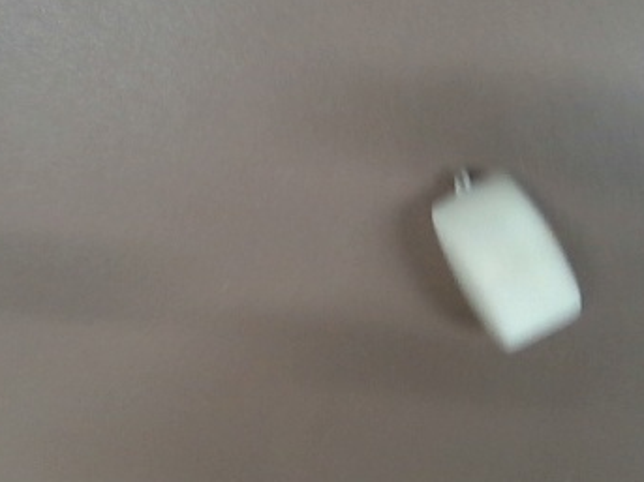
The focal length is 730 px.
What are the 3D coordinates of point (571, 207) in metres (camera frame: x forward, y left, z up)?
(0.297, -0.101, 0.013)

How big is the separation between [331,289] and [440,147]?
0.237 feet

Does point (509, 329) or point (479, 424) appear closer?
point (509, 329)

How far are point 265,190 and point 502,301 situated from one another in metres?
0.101

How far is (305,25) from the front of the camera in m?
0.278

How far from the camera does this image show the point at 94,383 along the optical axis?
30.8 centimetres

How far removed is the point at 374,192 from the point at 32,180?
136mm

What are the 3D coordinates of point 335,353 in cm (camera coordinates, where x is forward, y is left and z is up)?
(30.8, -0.6, -4.8)

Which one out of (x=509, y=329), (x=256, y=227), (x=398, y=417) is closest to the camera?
(x=509, y=329)

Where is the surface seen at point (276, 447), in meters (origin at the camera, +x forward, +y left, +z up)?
(0.317, 0.020, -0.091)

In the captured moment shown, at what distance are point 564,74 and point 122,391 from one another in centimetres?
22.2

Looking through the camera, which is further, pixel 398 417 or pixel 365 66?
pixel 398 417

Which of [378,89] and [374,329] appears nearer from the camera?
[378,89]

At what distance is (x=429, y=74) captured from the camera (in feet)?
0.929

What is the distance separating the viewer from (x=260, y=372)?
30.9 centimetres

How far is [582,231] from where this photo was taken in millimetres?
300

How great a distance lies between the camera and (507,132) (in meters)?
0.289

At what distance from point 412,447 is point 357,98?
0.153m

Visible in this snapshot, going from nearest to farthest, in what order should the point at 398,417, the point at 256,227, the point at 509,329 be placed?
1. the point at 509,329
2. the point at 256,227
3. the point at 398,417

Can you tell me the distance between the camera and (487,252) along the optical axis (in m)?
0.260

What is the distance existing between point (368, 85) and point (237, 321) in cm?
10.9

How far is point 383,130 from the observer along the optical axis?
0.944 feet

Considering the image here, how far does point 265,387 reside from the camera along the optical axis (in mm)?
311
